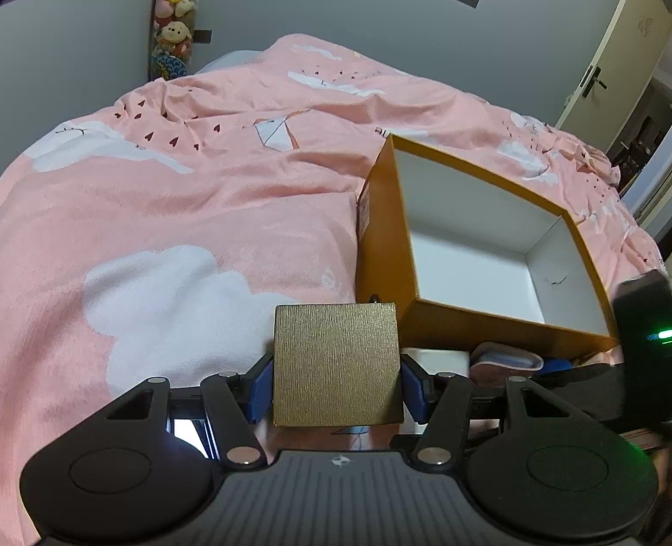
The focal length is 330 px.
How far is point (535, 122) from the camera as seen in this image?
102.2cm

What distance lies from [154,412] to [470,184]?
38.4 cm

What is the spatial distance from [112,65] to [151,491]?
5.968 ft

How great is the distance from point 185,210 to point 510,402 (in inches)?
10.29

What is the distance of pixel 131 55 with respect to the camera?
1178 mm

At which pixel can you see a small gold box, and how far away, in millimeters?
(336,364), 130 millimeters

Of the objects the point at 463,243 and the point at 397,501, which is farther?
the point at 463,243

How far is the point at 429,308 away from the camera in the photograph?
7.94 inches

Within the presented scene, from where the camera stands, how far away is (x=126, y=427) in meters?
0.059

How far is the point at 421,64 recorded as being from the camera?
61.97 inches

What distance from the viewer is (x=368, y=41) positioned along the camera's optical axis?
1.495 meters

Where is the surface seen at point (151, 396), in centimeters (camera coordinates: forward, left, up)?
(7.9, 5.4, -3.6)

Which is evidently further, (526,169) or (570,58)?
(570,58)

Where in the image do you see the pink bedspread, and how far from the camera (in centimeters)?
[164,219], 22.2 centimeters

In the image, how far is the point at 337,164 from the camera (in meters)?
0.391

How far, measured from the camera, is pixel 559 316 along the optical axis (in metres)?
0.365

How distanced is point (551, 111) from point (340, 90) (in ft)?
6.009

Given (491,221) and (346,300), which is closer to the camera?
(346,300)

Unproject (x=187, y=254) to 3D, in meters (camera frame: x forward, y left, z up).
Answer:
(0.173, 0.085, 0.011)
